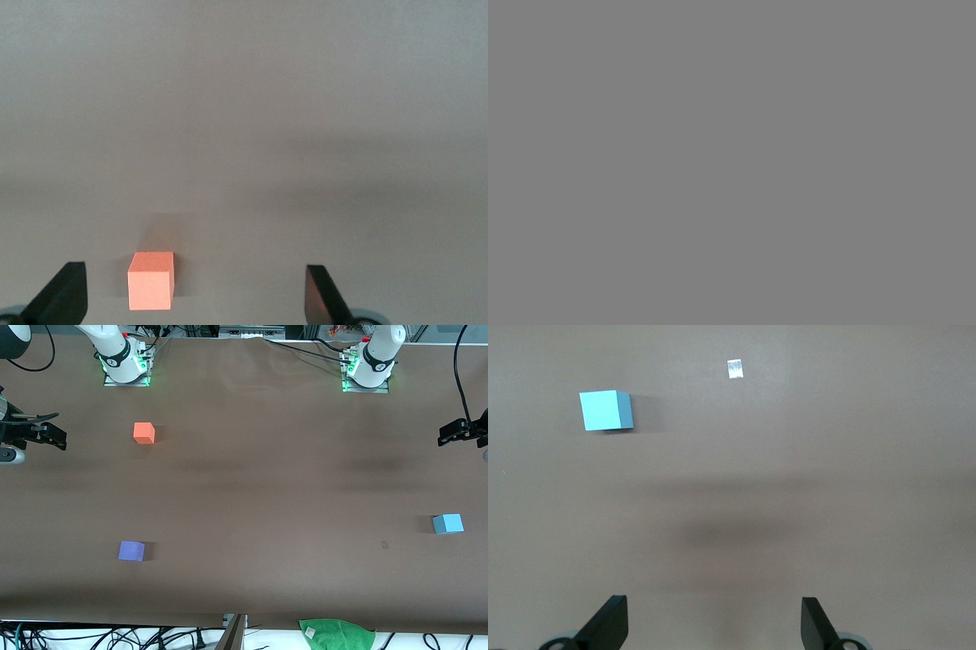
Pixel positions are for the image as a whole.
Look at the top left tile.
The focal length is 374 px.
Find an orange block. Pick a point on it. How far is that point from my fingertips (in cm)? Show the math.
Where the fingertips would meet: pixel (199, 271), depth ≈ 16.4 cm
Orange block: pixel (150, 279), depth ≈ 53.8 cm
Forward = object depth - fingertip depth = 53.8 - 16.4 = 37.4 cm
Right of the fingertips ≈ -9.5 cm
Down from the fingertips ≈ 14.8 cm
Distance = √(forward² + right² + down²) = √(37.4² + (-9.5)² + 14.8²) = 41.3 cm
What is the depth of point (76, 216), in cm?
57.2
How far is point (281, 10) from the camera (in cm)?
52.1
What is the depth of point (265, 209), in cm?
58.3
